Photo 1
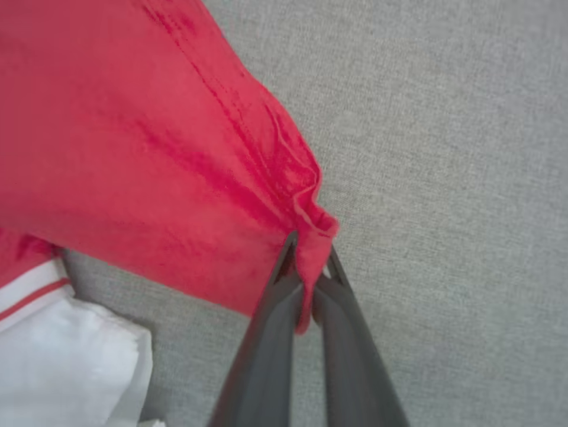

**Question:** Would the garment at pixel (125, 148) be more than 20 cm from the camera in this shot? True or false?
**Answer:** false

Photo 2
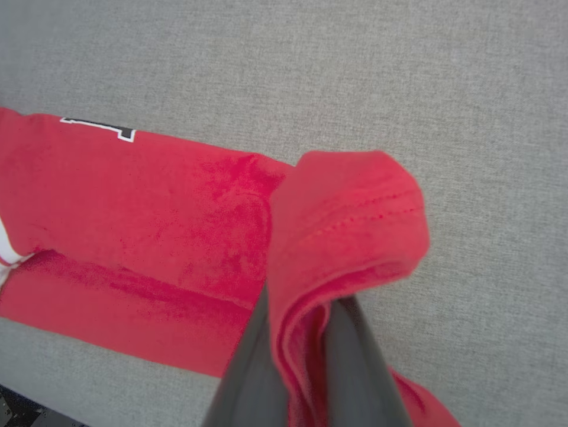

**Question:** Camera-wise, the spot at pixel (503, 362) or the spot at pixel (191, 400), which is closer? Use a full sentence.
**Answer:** Between the spot at pixel (503, 362) and the spot at pixel (191, 400), the one more in the foreground is the spot at pixel (503, 362).

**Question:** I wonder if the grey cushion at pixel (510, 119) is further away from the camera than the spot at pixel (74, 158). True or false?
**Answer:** false

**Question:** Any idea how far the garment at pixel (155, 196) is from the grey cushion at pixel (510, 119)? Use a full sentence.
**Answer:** The distance from the garment at pixel (155, 196) to the grey cushion at pixel (510, 119) is 20.9 cm.

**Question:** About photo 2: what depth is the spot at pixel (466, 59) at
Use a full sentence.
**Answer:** From the lens, the spot at pixel (466, 59) is about 16.4 cm away.

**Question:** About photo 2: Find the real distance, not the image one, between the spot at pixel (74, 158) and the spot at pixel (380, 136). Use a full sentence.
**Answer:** The direct distance between the spot at pixel (74, 158) and the spot at pixel (380, 136) works out to 19.1 cm.

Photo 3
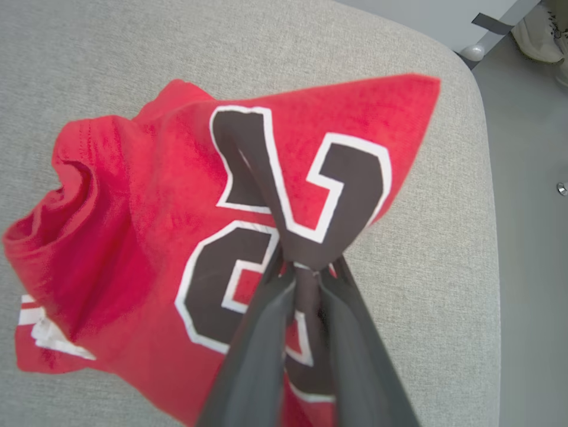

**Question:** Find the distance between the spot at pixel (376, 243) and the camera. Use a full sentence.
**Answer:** The range from the camera to the spot at pixel (376, 243) is 23.4 cm.

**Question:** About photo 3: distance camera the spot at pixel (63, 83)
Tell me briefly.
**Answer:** The depth of the spot at pixel (63, 83) is 21.1 cm.

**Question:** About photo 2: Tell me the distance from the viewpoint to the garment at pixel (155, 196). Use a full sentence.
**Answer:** As far as I can tell, the garment at pixel (155, 196) is 17.6 cm from the camera.

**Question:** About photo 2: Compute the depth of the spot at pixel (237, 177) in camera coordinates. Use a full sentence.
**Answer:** Along the camera's viewing axis, the spot at pixel (237, 177) is 16.7 cm out.

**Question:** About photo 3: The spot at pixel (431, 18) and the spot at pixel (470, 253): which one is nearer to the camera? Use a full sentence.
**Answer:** In the comparison between the spot at pixel (431, 18) and the spot at pixel (470, 253), the closer to the camera is the spot at pixel (470, 253).

